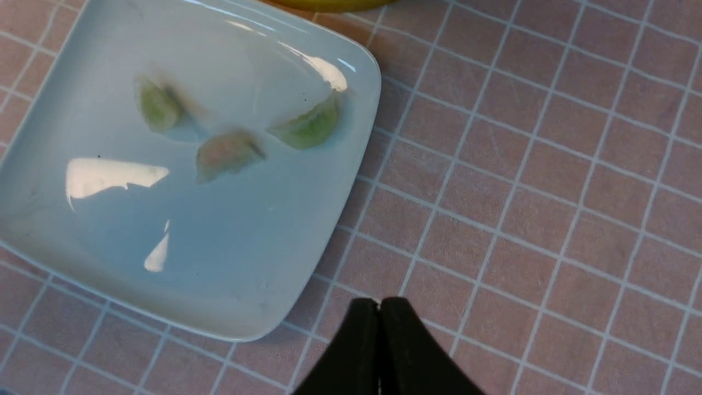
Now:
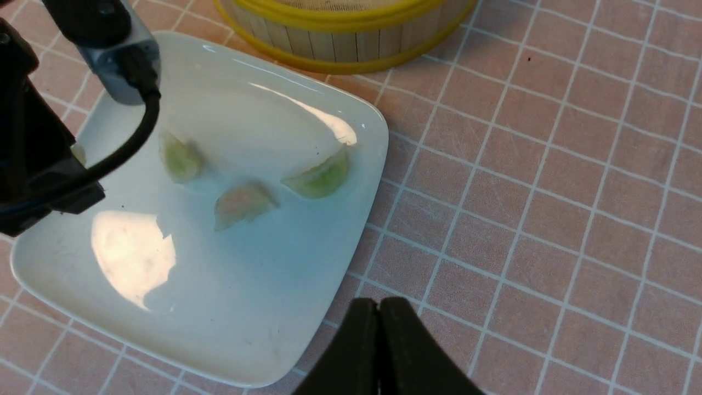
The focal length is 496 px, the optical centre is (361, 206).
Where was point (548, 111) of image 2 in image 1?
[551, 54]
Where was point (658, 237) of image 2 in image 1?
[660, 188]
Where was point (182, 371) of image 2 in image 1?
[168, 325]
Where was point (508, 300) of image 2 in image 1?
[502, 253]
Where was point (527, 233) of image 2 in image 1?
[524, 184]
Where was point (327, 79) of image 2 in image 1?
[314, 17]
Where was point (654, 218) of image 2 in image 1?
[657, 168]
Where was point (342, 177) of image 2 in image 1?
[332, 125]
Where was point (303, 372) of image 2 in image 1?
[292, 326]
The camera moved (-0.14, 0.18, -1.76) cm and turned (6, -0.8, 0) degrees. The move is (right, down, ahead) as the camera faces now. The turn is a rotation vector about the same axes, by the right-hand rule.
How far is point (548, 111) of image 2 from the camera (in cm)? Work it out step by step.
Same point in image 1: (551, 54)
Lens distortion: small
With the camera's turn undone = (551, 54) rotated by (-6, 0.8, 0) degrees = (554, 109)
Disparity in x = 554 - 548 = 6 px, too small to triangulate
Estimated depth ≈ 41.2 cm
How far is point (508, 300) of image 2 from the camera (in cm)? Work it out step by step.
Same point in image 1: (502, 253)
Lens distortion: small
With the camera's turn undone = (502, 253) rotated by (-6, 0.8, 0) degrees = (512, 306)
Disparity in y = 306 - 300 = 6 px, too small to triangulate
Estimated depth ≈ 37.1 cm
